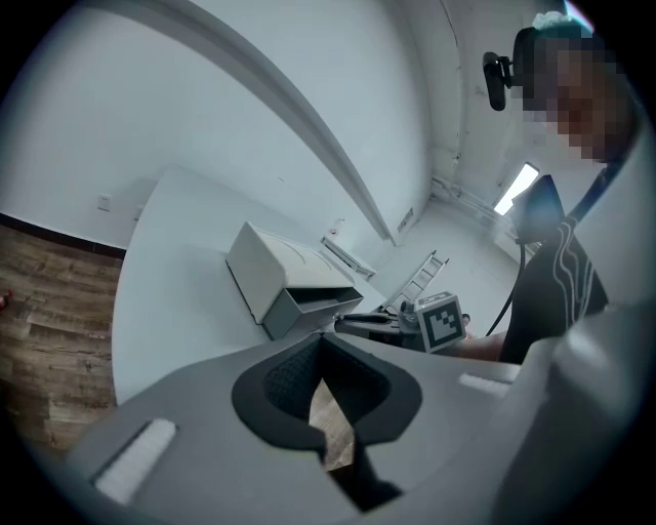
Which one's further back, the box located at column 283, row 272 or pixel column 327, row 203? pixel column 327, row 203
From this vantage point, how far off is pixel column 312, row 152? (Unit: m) 1.069 m
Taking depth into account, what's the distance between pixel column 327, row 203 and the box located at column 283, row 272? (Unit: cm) 149.4 cm
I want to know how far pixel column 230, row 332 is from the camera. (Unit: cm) 13.7 cm
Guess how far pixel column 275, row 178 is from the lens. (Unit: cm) 102.4 cm
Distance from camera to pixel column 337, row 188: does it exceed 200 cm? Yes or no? no
